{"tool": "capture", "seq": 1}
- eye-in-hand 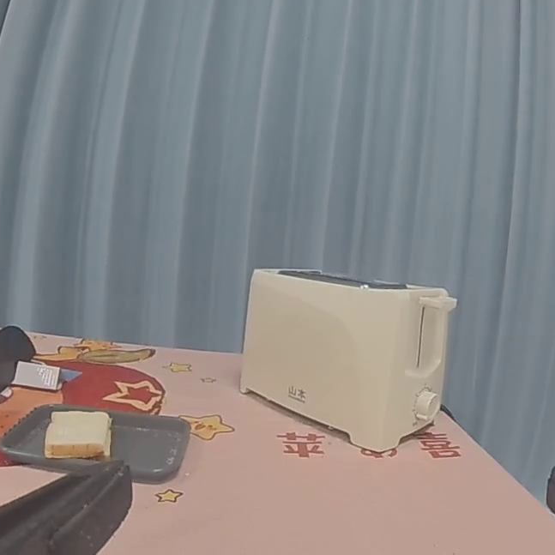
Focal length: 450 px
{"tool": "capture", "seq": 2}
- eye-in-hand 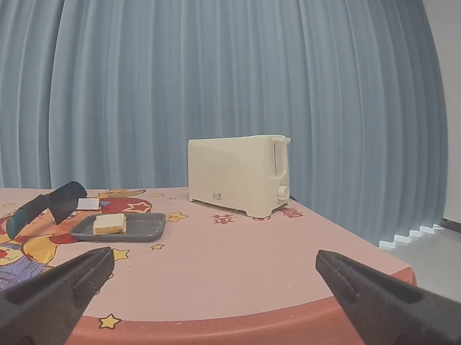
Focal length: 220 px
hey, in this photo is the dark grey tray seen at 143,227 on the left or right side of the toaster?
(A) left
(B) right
(A)
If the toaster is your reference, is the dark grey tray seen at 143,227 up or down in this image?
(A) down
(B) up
(A)
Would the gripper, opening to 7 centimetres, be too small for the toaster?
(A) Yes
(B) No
(A)
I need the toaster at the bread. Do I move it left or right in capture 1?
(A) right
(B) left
(B)
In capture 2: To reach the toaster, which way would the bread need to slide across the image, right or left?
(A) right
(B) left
(A)
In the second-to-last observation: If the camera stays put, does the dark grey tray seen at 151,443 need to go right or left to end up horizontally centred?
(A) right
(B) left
(A)
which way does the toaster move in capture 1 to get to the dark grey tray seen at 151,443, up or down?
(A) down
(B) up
(A)
